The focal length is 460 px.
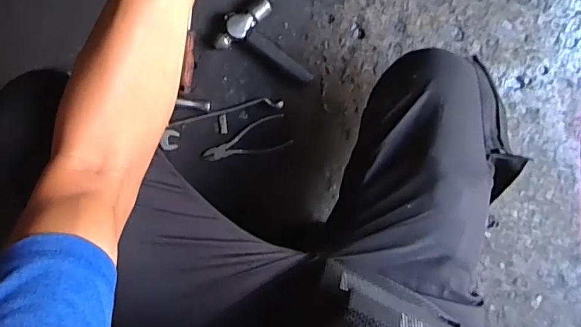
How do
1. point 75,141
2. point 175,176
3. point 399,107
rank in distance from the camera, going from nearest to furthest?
point 75,141 → point 175,176 → point 399,107

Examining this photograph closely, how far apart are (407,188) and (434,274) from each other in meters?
0.099

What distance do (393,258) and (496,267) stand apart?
43.2cm

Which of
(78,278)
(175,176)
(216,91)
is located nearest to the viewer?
(78,278)

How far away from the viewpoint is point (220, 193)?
0.798 m

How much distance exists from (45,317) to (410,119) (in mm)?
466

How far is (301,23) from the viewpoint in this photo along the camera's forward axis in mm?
776

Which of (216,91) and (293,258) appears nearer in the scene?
(293,258)

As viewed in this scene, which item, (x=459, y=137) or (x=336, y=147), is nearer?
(x=459, y=137)

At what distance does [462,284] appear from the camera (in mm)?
545

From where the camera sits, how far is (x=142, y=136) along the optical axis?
378 millimetres

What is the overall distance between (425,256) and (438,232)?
0.032 meters

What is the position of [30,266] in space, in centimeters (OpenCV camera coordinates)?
(-15.4, 6.1, 26.4)

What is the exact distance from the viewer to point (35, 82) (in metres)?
0.398

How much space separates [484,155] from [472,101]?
7.2cm

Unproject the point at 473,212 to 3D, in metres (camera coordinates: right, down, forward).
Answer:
(0.207, 0.054, 0.550)

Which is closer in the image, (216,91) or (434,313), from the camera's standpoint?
(434,313)

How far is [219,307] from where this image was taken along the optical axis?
1.611ft

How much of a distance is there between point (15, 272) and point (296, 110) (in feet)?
1.868

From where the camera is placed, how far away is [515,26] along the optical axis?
2.636ft

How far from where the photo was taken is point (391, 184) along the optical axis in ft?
1.852

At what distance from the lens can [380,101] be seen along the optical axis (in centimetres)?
62.2

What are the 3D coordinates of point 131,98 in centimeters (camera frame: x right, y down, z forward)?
(-12.8, -5.2, 36.0)
